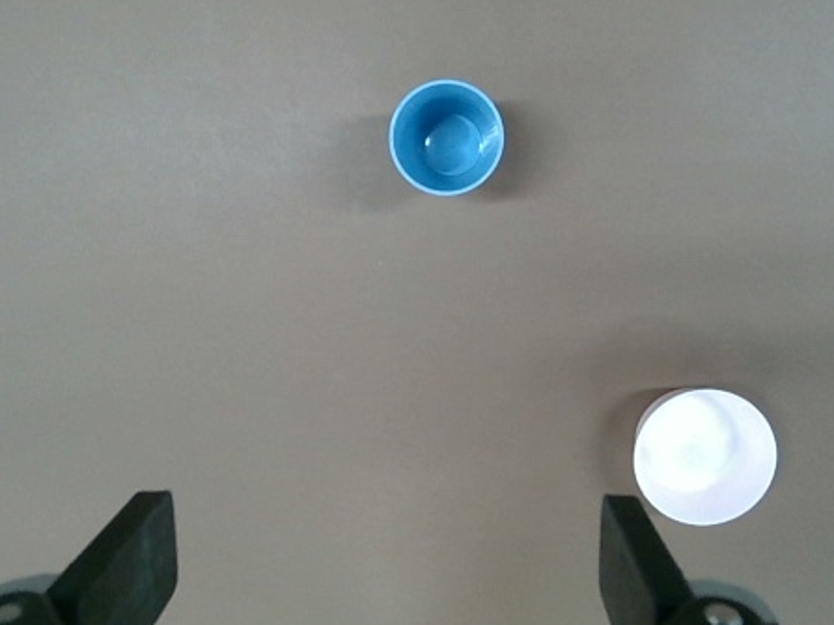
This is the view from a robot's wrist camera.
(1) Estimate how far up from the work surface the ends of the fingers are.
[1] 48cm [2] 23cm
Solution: [1] 48cm
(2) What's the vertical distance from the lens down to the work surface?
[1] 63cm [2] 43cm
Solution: [1] 63cm
